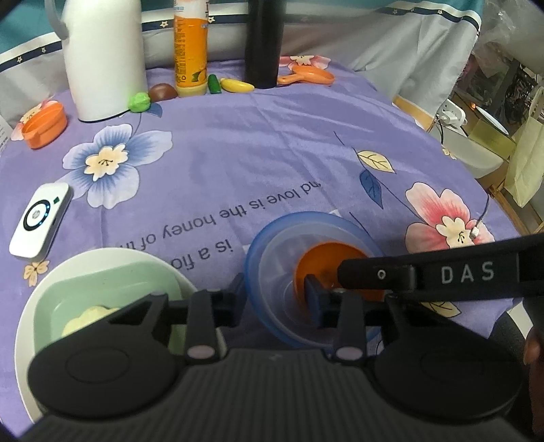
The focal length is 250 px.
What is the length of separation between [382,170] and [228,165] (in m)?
0.194

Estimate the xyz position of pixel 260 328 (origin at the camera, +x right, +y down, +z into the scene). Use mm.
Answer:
(-10, 80, 171)

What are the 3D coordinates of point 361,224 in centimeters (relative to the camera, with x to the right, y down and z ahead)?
(8.8, 0.6, 24.5)

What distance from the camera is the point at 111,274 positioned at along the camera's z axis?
0.163m

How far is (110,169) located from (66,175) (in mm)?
72

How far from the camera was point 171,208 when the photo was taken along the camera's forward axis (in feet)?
0.753

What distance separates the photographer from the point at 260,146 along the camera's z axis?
0.999 feet

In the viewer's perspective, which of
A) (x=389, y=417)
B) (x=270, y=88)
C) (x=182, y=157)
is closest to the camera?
(x=389, y=417)

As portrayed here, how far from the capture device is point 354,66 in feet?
1.868

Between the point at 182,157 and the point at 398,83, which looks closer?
the point at 182,157

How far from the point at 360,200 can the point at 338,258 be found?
12.4cm

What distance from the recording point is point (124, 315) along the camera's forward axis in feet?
0.243

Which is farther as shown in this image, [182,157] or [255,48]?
[255,48]

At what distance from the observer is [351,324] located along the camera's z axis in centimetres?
7.5

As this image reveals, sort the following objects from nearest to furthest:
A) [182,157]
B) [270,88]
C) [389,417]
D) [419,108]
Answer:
[389,417] < [182,157] < [270,88] < [419,108]

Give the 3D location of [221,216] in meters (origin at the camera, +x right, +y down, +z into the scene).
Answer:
(-0.049, -0.002, 0.232)

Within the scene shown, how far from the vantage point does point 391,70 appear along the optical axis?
1.788 ft

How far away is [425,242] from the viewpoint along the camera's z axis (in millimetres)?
241

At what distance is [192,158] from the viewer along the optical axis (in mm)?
278

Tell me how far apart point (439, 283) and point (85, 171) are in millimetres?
353

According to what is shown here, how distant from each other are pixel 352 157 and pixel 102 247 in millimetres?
304

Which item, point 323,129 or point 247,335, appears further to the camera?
point 323,129

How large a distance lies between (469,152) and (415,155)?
0.360 meters
